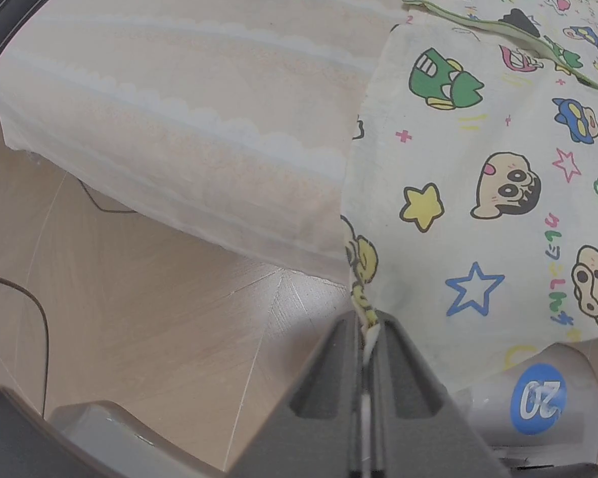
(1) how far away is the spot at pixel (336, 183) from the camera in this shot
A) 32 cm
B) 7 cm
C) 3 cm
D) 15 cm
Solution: D
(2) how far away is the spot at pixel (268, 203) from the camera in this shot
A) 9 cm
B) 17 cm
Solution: B
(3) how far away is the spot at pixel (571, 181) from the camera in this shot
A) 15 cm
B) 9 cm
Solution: B
